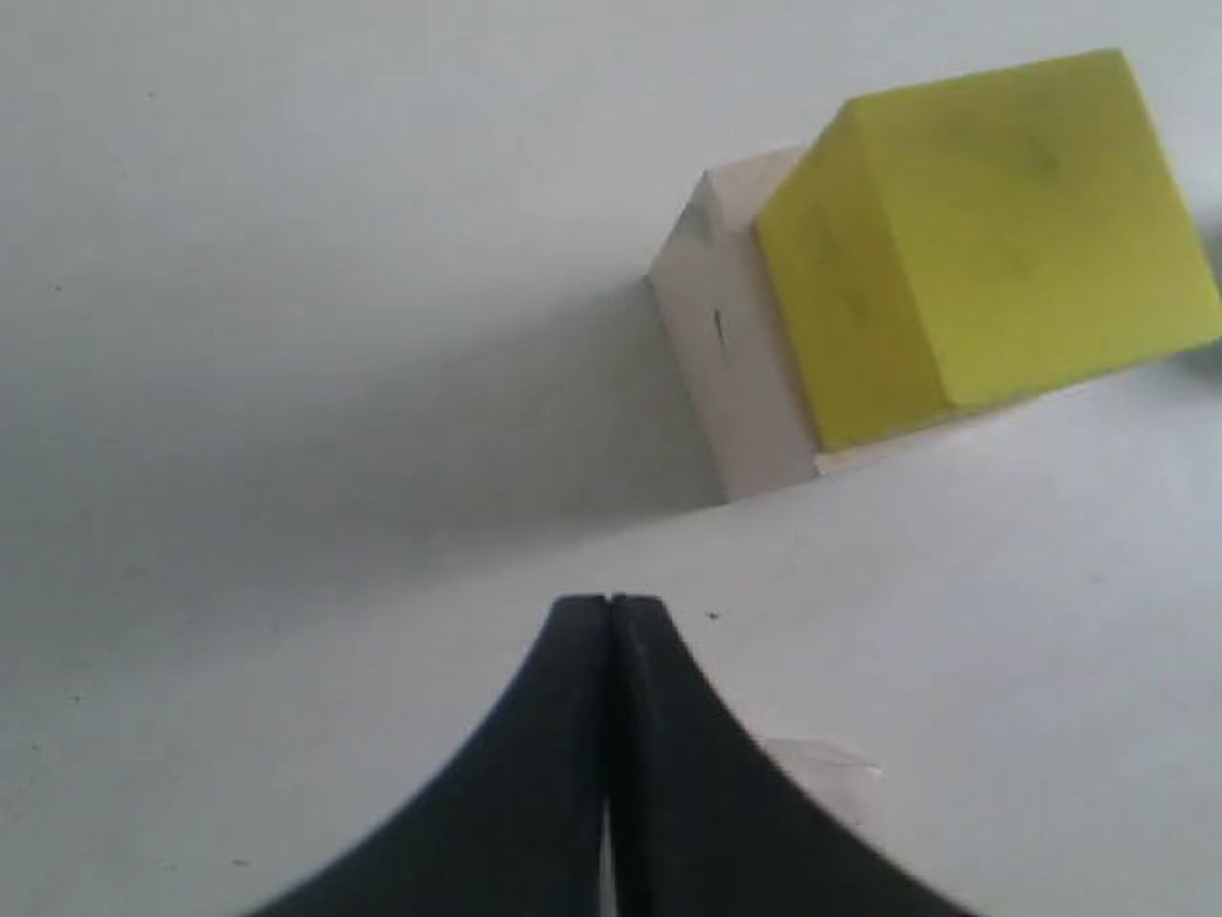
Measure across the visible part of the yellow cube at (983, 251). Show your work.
Real size ≈ 6.0 cm
Edge pixels: (934, 85), (1026, 393)
Size in pixels = √((1026 − 934)² + (393 − 85)²) = 321 px
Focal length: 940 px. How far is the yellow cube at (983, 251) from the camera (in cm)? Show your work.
Depth = focal length × real size / size in pixels = 940 × 6.0 / 321 = 17.6 cm
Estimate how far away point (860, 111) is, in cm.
17.6
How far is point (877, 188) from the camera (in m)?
0.174
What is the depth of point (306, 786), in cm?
26.4
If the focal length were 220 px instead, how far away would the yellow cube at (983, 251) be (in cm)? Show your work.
Depth = focal length × real size / size in pixels = 220 × 6.0 / 321 = 4.1 cm
